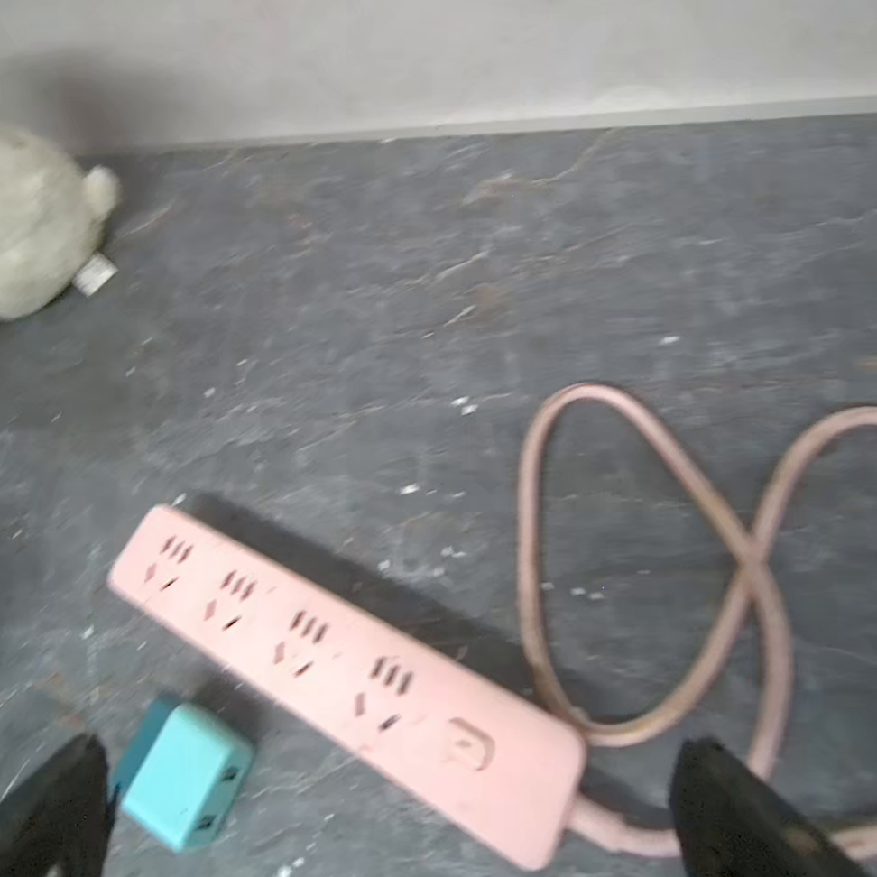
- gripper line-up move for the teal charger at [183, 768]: Left: 9.1 cm, then down: 14.3 cm
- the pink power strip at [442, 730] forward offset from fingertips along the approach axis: 9.2 cm
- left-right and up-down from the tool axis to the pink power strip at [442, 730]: Right: 1.4 cm, then down: 11.1 cm
